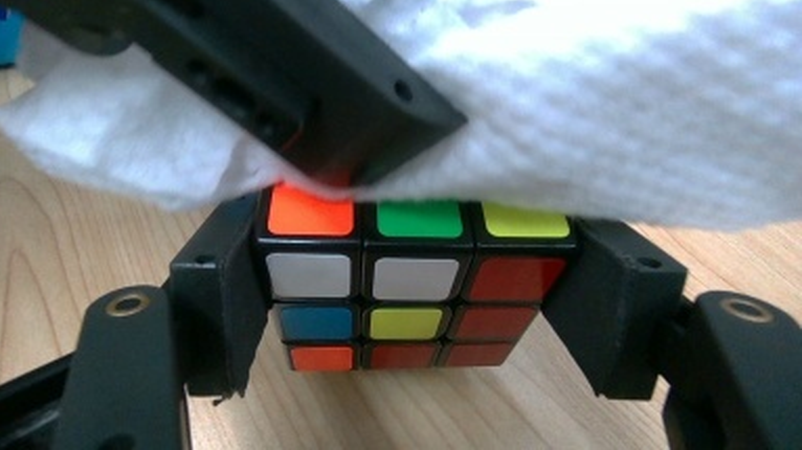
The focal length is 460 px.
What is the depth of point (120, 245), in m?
0.161
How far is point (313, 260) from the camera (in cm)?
7.6
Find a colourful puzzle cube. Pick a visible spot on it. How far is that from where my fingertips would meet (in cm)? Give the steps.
Where the fingertips would meet: at (393, 225), depth ≈ 11.2 cm
Colourful puzzle cube: at (407, 283), depth ≈ 8.1 cm
Forward = object depth - fingertip depth = 8.1 - 11.2 = -3.1 cm
Right of the fingertips ≈ 0.0 cm
Down from the fingertips ≈ 0.9 cm
Distance = sqrt(forward^2 + right^2 + down^2) = sqrt((-3.1)^2 + 0.0^2 + 0.9^2) = 3.2 cm
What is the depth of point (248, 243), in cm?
7.5
